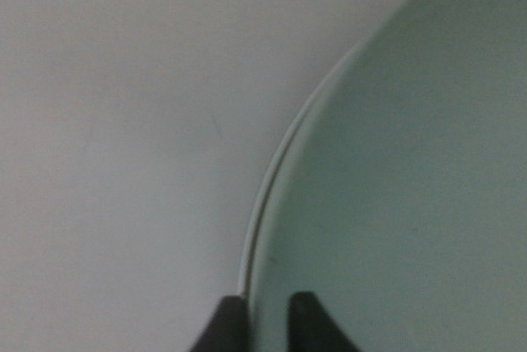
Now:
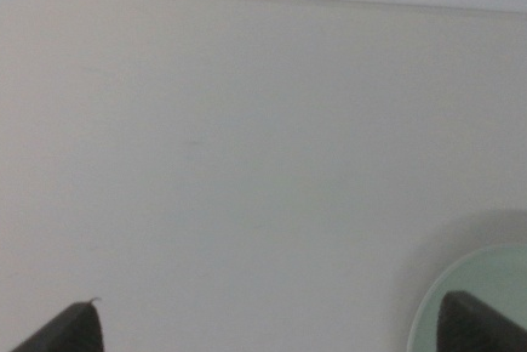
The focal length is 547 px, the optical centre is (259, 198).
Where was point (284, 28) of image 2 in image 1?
out of view
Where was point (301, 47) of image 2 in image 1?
out of view
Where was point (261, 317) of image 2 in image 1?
out of view
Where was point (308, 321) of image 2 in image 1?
[14, 281]
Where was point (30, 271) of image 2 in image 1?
out of view
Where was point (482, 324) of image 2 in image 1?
on the gripper
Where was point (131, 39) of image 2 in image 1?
out of view
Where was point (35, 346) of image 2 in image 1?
on the gripper
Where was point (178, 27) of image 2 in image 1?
out of view
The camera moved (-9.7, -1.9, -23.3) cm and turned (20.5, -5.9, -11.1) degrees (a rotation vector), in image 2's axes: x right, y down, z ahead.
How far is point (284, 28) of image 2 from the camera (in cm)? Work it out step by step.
In image 1: out of view, so can't triangulate
Depth by eye ≈ 42.7 cm
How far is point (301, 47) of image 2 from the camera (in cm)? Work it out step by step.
In image 1: out of view, so can't triangulate
Depth by eye ≈ 42.6 cm
